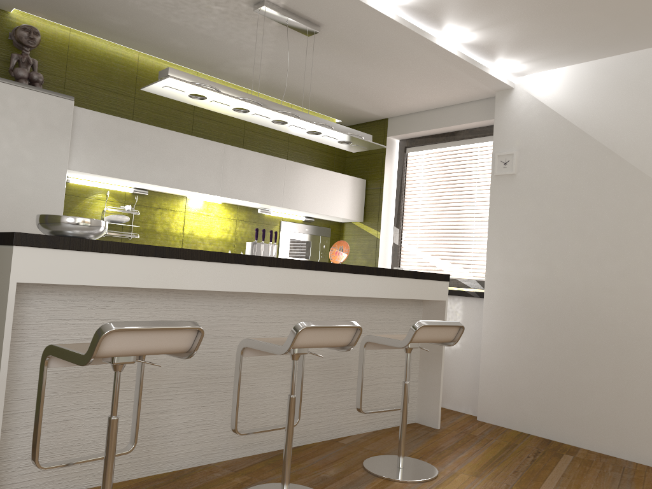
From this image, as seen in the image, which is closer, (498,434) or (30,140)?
(30,140)

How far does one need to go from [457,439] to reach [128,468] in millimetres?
2213

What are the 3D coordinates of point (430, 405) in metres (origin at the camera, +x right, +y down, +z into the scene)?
(0.78, 1.19, 4.19)

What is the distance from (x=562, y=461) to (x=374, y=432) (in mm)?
1209

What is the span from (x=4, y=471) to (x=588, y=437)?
3.51 metres

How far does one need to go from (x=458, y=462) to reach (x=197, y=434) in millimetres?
1558

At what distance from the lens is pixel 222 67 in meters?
4.56

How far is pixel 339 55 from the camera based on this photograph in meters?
4.12

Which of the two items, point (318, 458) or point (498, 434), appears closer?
point (318, 458)

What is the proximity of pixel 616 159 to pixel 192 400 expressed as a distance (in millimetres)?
3199

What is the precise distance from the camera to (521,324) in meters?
4.30

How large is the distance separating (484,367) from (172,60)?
3.47 m

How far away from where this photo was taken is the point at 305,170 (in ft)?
17.0

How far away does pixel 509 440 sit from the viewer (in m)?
3.97

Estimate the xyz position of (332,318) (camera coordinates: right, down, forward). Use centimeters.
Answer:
(4, 48, 366)

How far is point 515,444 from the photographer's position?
3.87 meters

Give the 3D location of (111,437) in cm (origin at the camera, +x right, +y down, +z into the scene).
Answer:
(-77, 69, 203)

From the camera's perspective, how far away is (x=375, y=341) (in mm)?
3149

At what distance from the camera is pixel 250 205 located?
16.4 ft

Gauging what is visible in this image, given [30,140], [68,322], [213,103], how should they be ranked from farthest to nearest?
[30,140]
[213,103]
[68,322]

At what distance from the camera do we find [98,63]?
13.8 feet

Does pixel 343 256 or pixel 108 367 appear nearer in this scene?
pixel 108 367

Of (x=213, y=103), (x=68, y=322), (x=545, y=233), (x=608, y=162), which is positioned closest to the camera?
(x=68, y=322)
